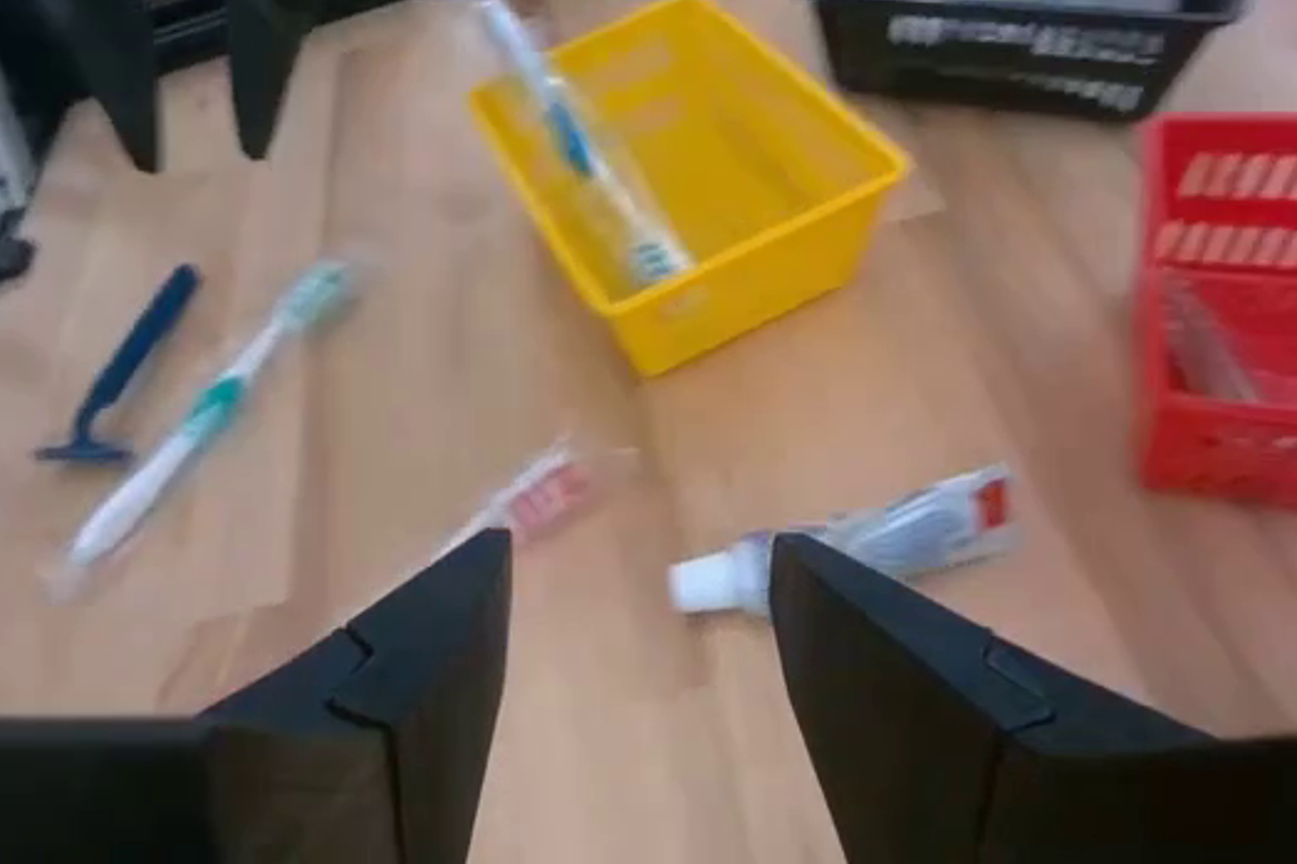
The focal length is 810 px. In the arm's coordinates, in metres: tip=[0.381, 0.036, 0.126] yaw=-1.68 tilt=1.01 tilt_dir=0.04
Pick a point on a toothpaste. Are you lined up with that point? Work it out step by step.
Toothpaste: at (944, 528)
Spot straight below the gripper: (741, 787)
Gap right in the picture ≈ 0.064 m
Gap up in the picture ≈ 0.060 m
Picture right, in the arm's axes = (cos(yaw), sin(yaw)) = (cos(-1.68), sin(-1.68)) = (-0.109, -0.994)
Picture up, in the arm's axes = (-sin(yaw), cos(yaw)) = (0.994, -0.109)
Move = gap right · picture right + gap up · picture up = 0.064 · (-0.109, -0.994) + 0.060 · (0.994, -0.109) = (0.053, -0.070) m
Target = tip + move = (0.381, 0.036) + (0.053, -0.070) = (0.434, -0.034) m
Distance to move = √(0.053² + (-0.070)²) = 0.088 m
Lined up (within 0.02 m)? 0.088 ≥ 0.02, so no
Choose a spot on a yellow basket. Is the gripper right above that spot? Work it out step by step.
Yellow basket: at (773, 172)
Spot straight below the gripper: (741, 787)
Gap right in the picture ≈ 0.039 m
Gap up in the picture ≈ 0.230 m
Picture right, in the arm's axes = (cos(yaw), sin(yaw)) = (cos(-1.68), sin(-1.68)) = (-0.109, -0.994)
Picture up, in the arm's axes = (-sin(yaw), cos(yaw)) = (0.994, -0.109)
Move = gap right · picture right + gap up · picture up = 0.039 · (-0.109, -0.994) + 0.230 · (0.994, -0.109) = (0.224, -0.064) m
Target = tip + move = (0.381, 0.036) + (0.224, -0.064) = (0.605, -0.028) m
Distance to move = √(0.224² + (-0.064)²) = 0.233 m
Lined up (within 0.02 m)? 0.233 ≥ 0.02, so no
